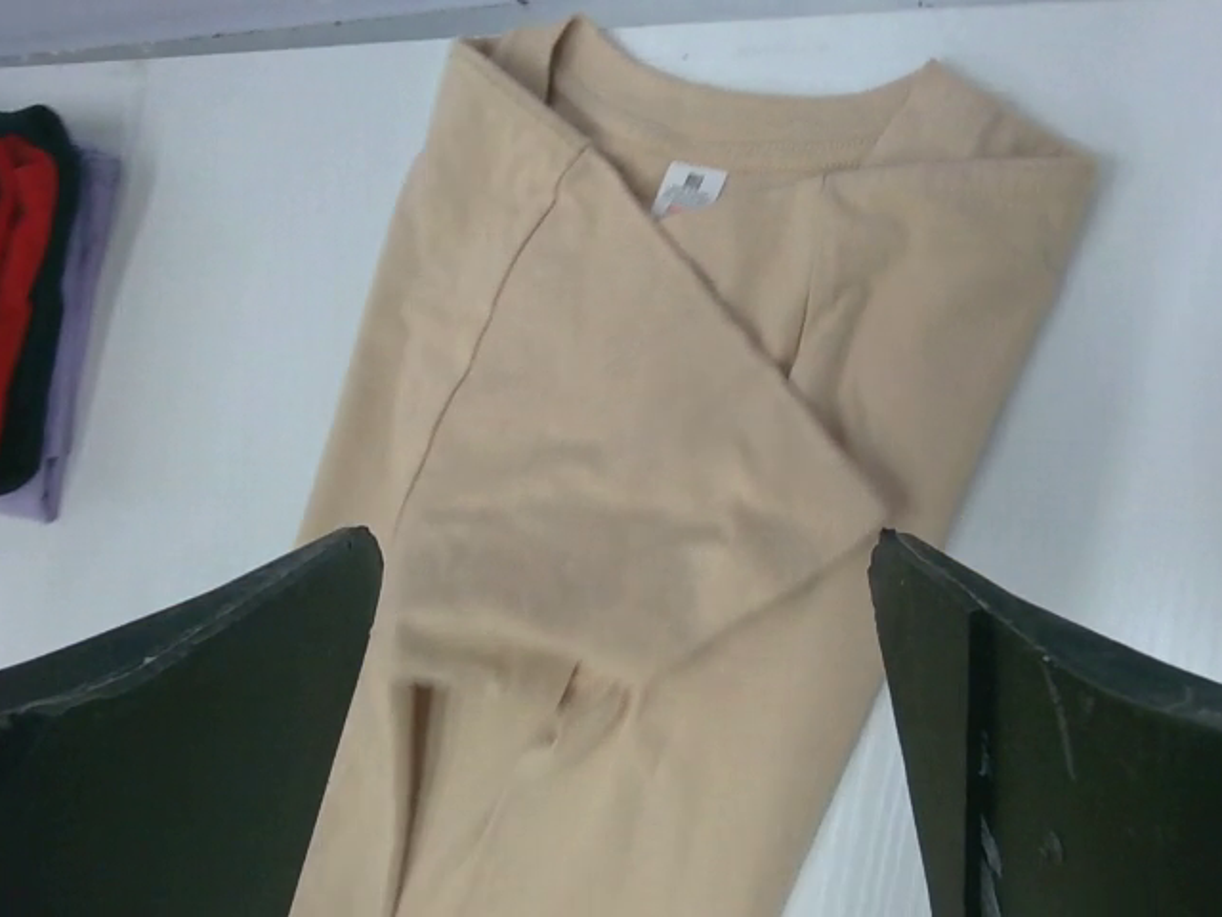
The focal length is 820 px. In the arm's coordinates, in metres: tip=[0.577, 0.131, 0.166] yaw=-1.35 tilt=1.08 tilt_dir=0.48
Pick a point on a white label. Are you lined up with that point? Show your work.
White label: at (692, 186)
Where the gripper would land if lowered straight down: (817, 561)
Error right in the image ≈ -0.043 m
Error up in the image ≈ 0.144 m
Image right, in the arm's axes = (cos(yaw), sin(yaw)) = (cos(-1.35), sin(-1.35)) = (0.219, -0.976)
Image up, in the arm's axes = (-sin(yaw), cos(yaw)) = (0.976, 0.219)
Move = error right * image right + error up * image up = -0.043 * (0.219, -0.976) + 0.144 * (0.976, 0.219) = (0.131, 0.074) m
Goal = tip + move = (0.577, 0.131) + (0.131, 0.074) = (0.708, 0.205) m
Length of the move = sqrt(0.131^2 + 0.074^2) = 0.150 m
Lined up (within 0.02 m)? 0.150 >= 0.02, so no
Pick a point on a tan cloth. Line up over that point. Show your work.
Tan cloth: at (663, 400)
Where the gripper would land if lowered straight down: (817, 561)
Error right in the image ≈ -0.057 m
Error up in the image ≈ 0.061 m
Image right, in the arm's axes = (cos(yaw), sin(yaw)) = (cos(-1.35), sin(-1.35)) = (0.219, -0.976)
Image up, in the arm's axes = (-sin(yaw), cos(yaw)) = (0.976, 0.219)
Move = error right * image right + error up * image up = -0.057 * (0.219, -0.976) + 0.061 * (0.976, 0.219) = (0.047, 0.069) m
Goal = tip + move = (0.577, 0.131) + (0.047, 0.069) = (0.624, 0.200) m
Length of the move = sqrt(0.047^2 + 0.069^2) = 0.083 m
Lined up before moving (within 0.02 m)? 0.083 >= 0.02, so no
